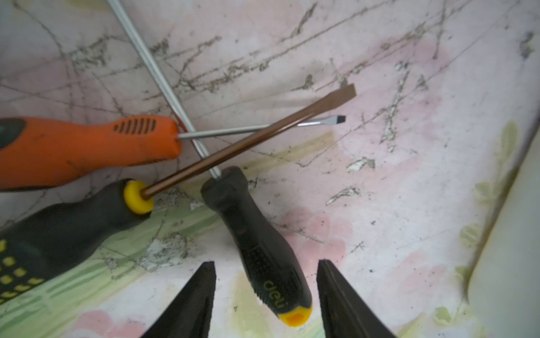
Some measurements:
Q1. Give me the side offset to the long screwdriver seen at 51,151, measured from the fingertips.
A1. Roughly 0.073 meters to the left for the long screwdriver seen at 51,151.

